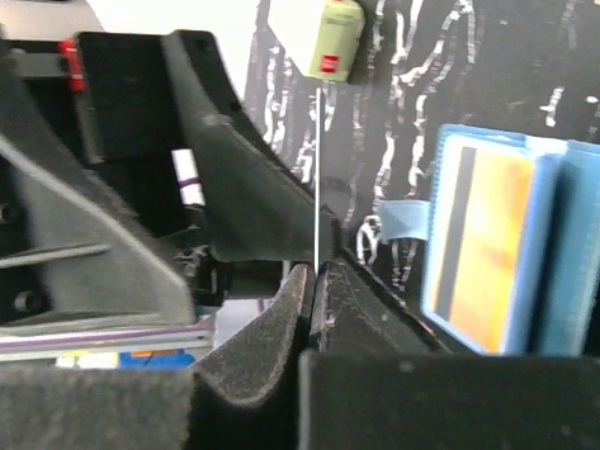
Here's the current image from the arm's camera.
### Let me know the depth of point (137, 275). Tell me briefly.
The range from the camera to point (137, 275) is 15.9 cm.

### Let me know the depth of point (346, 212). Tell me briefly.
The range from the camera to point (346, 212) is 40.1 cm.

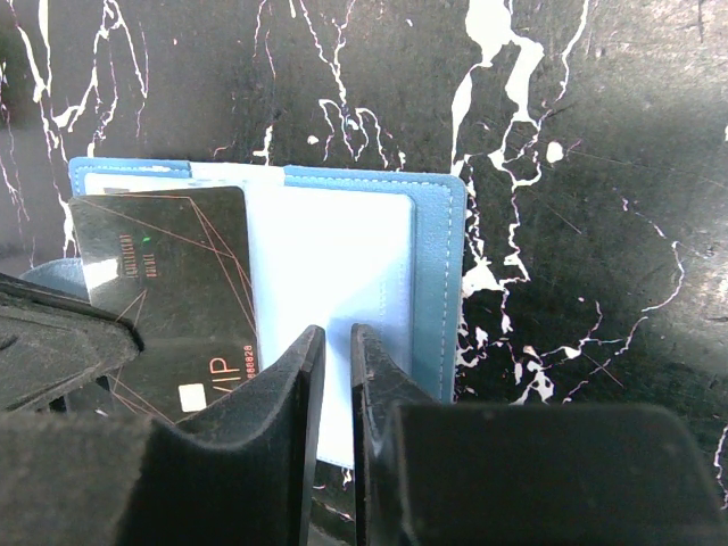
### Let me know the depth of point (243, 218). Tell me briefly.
The range from the camera to point (243, 218) is 16.1 cm.

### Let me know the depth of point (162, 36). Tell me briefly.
The range from the camera to point (162, 36) is 17.7 cm.

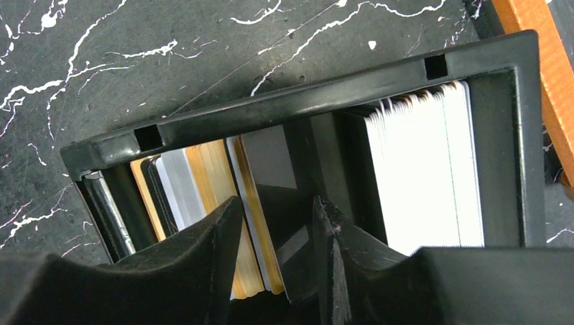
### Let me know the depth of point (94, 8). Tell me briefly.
The range from the camera to point (94, 8) is 15.3 cm.

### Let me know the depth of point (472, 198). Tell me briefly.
The range from the camera to point (472, 198) is 12.2 cm.

